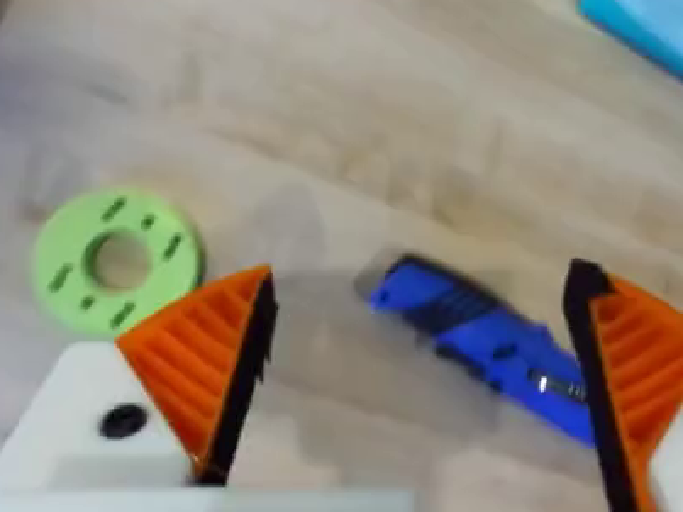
| the screwdriver located at (483, 329) camera range | 37.9 centimeters |
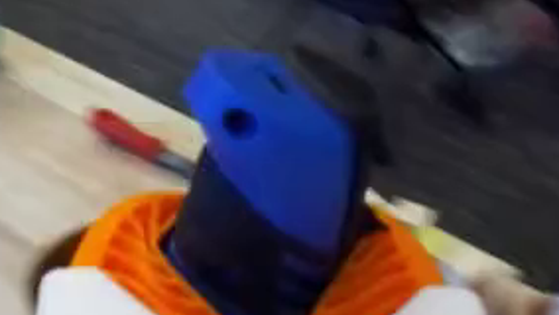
| the blue screwdriver located at (264, 180) camera range | 16.3 centimeters |
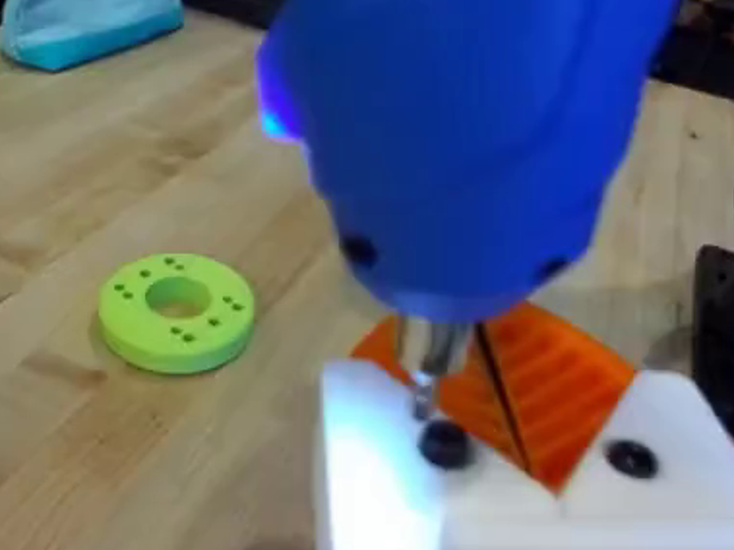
| the spot at (76, 458) camera range | 31.9 centimeters |
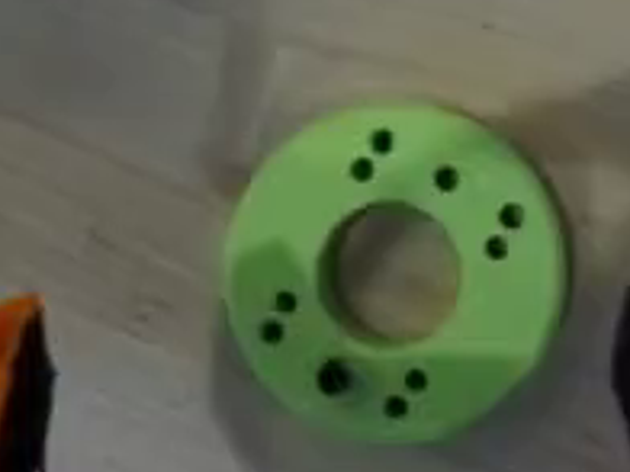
| the spot at (69, 457) camera range | 34.1 centimeters |
